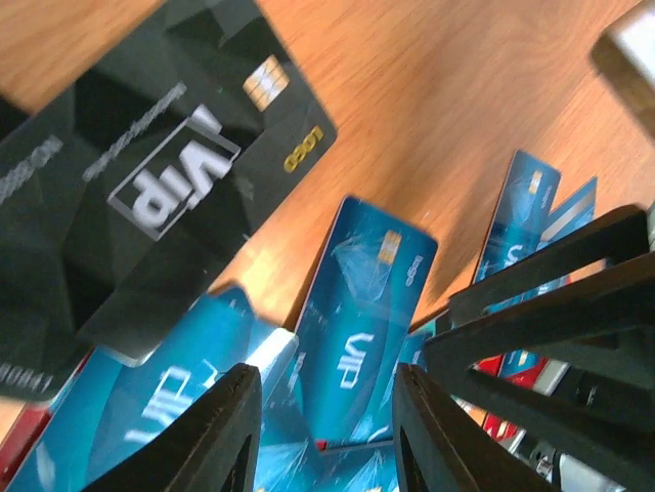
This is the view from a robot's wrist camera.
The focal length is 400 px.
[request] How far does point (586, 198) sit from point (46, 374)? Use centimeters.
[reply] 28.0cm
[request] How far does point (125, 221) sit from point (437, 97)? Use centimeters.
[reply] 11.1cm
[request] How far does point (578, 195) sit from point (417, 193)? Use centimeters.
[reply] 14.7cm
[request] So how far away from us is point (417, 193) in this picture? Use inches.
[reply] 5.9in
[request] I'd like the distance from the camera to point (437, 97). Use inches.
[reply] 5.6in
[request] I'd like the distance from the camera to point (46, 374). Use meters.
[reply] 0.088m
